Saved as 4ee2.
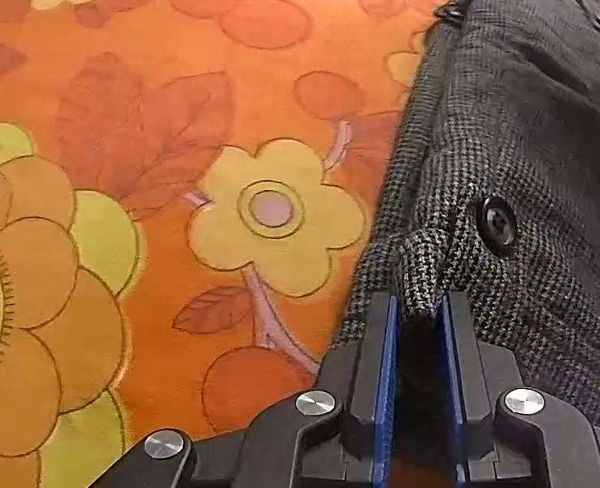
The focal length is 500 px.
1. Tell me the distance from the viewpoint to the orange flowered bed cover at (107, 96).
The orange flowered bed cover at (107, 96) sits about 8.2 in away.
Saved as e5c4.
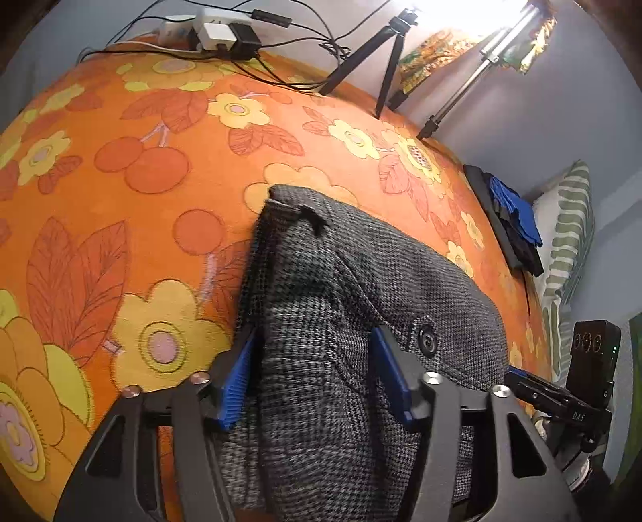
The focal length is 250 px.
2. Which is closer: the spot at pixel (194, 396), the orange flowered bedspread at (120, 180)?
The spot at pixel (194, 396) sits closer.
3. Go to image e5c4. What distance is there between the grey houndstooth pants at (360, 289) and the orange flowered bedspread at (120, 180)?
~6.7 in
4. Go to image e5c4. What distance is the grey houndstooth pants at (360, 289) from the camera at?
I'd estimate 4.3 in.
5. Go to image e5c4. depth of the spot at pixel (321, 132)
Roughly 9.7 in from the viewpoint.
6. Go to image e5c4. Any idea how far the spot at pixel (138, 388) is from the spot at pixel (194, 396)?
Just about 1.0 in.
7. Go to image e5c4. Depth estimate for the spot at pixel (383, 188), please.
It's 9.8 in away.
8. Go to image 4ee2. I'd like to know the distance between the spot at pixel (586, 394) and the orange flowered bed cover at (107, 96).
Around 8.8 in, point to point.
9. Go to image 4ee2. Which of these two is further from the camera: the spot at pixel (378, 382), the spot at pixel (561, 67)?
The more distant is the spot at pixel (561, 67).
